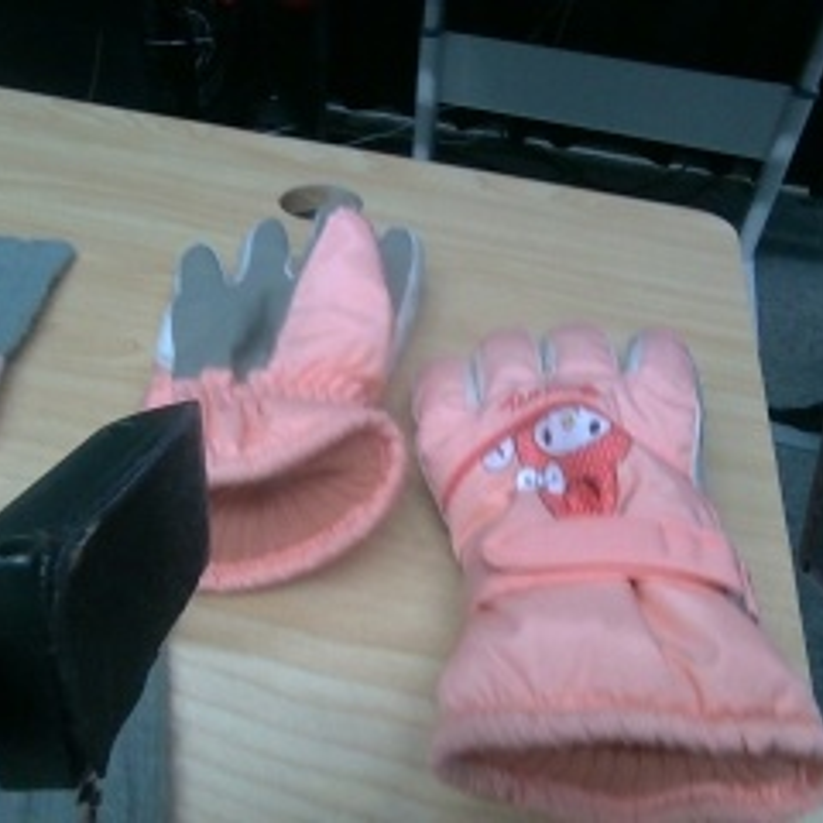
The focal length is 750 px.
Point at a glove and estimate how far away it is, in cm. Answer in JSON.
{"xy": [282, 334], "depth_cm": 27.4}
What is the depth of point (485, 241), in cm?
42.7
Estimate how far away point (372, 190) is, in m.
0.47
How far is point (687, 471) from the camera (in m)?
0.23
